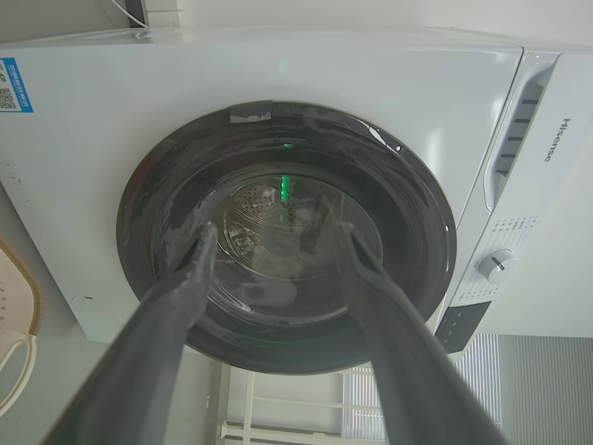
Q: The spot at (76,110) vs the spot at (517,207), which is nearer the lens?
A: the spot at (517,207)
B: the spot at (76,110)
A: B
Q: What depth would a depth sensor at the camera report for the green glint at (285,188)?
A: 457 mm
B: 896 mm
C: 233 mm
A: A
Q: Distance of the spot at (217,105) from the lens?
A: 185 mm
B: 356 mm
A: B
